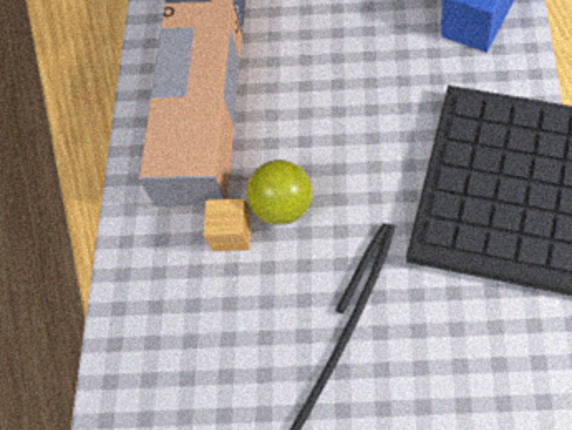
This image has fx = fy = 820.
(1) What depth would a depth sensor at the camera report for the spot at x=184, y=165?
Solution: 515 millimeters
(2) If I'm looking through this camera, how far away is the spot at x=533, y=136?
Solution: 515 millimeters
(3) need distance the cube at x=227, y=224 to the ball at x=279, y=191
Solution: 39 millimeters
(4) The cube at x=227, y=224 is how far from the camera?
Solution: 508 millimeters
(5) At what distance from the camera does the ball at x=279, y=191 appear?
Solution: 496 millimeters
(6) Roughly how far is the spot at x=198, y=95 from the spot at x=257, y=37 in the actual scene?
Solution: 91 millimeters
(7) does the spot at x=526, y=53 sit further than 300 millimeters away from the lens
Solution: yes
